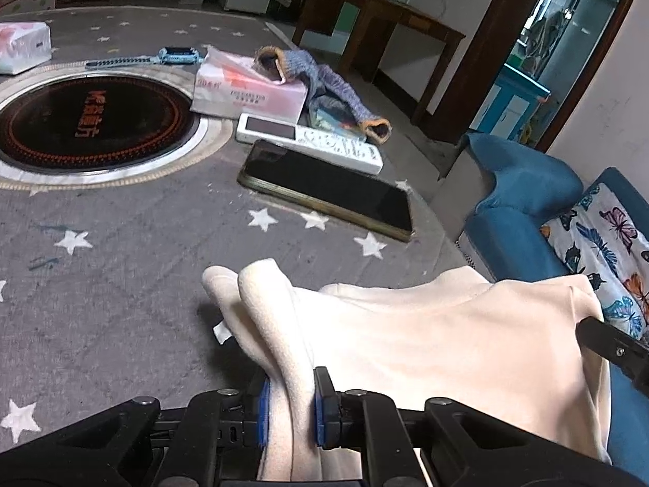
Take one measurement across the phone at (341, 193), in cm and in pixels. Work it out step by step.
Actual size ≈ 16.3 cm
Edges: (246, 160), (411, 217)
Size in the image = sqrt((411 - 246)^2 + (217 - 160)^2) = 175 px
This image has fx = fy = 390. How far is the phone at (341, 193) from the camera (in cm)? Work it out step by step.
Distance from the camera = focal length * actual size / size in the image = 390 * 16.3 / 175 = 36.3 cm
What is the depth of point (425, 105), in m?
2.400
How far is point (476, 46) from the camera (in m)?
1.896
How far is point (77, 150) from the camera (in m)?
0.302
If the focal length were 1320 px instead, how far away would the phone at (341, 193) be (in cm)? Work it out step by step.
Distance from the camera = focal length * actual size / size in the image = 1320 * 16.3 / 175 = 122.9 cm
